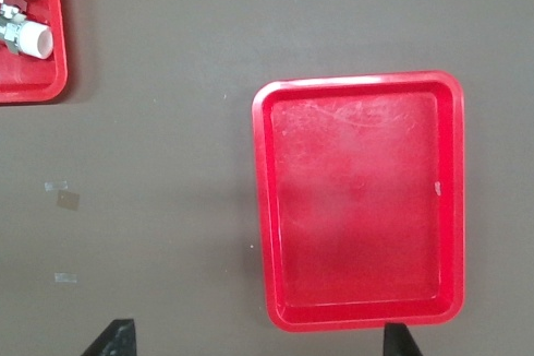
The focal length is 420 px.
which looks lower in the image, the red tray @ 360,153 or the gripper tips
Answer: the gripper tips
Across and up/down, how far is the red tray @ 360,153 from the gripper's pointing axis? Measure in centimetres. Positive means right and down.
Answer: 10.6, -4.5
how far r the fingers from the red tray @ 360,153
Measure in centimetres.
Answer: 42.0
